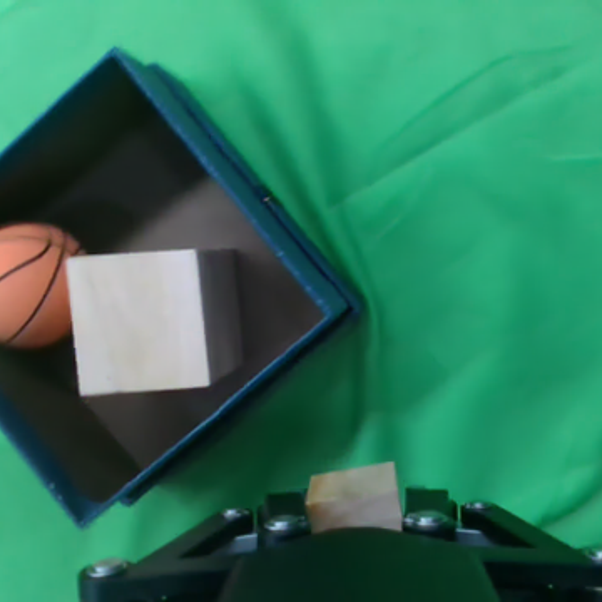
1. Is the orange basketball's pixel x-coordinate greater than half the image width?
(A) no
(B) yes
(A)
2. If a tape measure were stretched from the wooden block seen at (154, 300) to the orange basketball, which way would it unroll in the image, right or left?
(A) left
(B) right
(A)
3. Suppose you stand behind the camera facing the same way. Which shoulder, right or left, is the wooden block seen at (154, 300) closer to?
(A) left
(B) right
(A)
